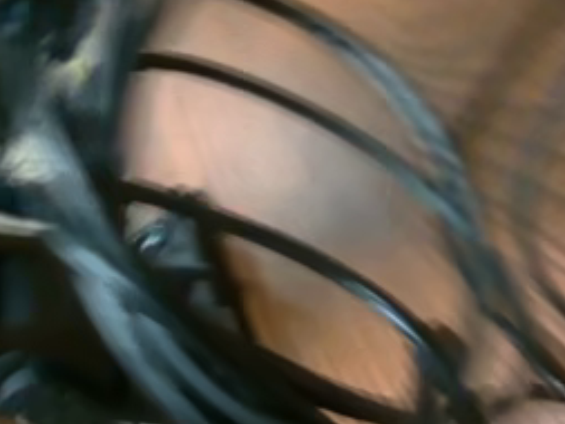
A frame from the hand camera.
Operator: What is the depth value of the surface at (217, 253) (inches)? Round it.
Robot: Somewhere near 19 in.
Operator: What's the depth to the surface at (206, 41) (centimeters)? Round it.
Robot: Close to 58 cm.
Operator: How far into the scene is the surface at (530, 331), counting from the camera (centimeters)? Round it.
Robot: The depth is 29 cm.
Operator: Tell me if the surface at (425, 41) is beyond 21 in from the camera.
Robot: no
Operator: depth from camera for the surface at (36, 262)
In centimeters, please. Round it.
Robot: The camera is 32 cm from the surface at (36, 262).
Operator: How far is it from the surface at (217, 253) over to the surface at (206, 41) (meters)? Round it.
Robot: 0.19 m
